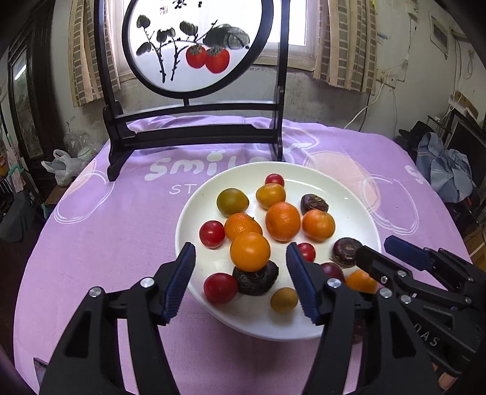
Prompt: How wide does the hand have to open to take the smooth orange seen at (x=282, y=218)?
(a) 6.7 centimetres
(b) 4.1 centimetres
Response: b

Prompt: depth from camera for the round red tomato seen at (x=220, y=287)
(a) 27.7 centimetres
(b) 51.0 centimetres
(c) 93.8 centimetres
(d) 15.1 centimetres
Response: d

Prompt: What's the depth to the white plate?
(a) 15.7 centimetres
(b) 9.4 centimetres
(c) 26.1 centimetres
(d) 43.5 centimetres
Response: a

